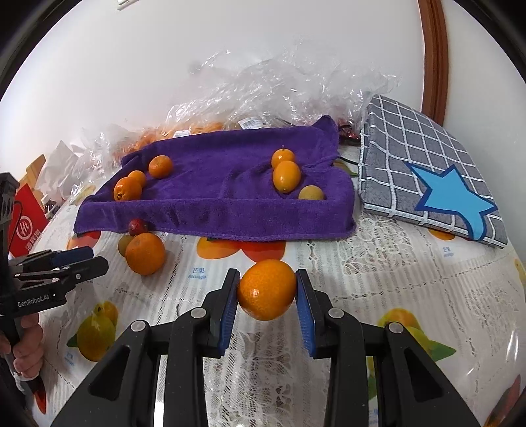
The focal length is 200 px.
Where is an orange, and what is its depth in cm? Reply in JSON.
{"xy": [266, 289], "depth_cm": 9.9}
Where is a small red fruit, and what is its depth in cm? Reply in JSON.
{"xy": [137, 225], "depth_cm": 18.7}
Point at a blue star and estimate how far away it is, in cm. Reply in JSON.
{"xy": [434, 178], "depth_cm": 20.5}
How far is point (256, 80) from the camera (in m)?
0.36
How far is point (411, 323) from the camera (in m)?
0.11
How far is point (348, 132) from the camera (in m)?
0.34
